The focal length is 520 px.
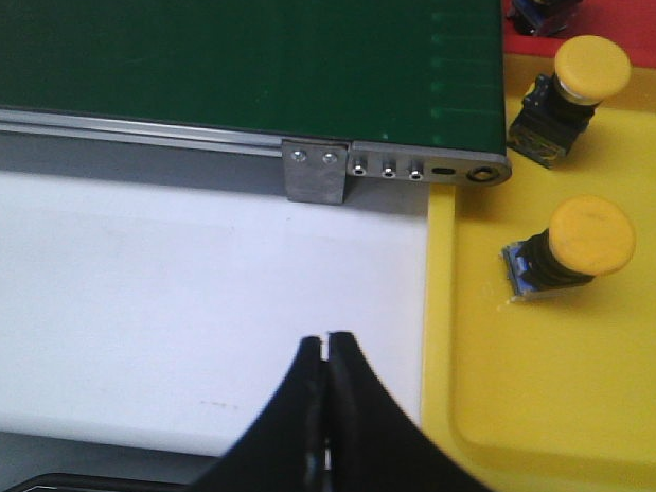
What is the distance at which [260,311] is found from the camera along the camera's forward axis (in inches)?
11.60

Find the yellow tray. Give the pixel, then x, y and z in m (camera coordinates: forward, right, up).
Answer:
(541, 393), at (0.283, 0.114, -0.079)

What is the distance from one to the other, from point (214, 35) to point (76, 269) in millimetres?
152

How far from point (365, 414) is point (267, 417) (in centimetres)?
1.5

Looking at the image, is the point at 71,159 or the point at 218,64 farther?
the point at 71,159

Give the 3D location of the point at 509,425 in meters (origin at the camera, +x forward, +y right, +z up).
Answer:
(0.278, 0.095, -0.094)

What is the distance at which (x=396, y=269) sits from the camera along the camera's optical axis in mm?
305

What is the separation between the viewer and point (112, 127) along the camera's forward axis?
25.6 centimetres

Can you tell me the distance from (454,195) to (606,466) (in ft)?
0.52

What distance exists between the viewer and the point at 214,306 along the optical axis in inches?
11.59

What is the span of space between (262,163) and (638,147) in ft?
0.79

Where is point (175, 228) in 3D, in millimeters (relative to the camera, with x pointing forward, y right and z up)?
(309, -90, 10)

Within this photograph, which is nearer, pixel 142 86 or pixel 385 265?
pixel 142 86

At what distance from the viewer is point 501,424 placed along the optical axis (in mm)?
278

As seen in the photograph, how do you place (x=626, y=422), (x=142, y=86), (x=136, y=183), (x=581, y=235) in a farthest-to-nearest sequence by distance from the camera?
(x=136, y=183) → (x=626, y=422) → (x=142, y=86) → (x=581, y=235)

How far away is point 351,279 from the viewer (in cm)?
30.2

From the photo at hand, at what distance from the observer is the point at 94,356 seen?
28.4 centimetres

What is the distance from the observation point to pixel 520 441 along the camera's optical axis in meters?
0.28
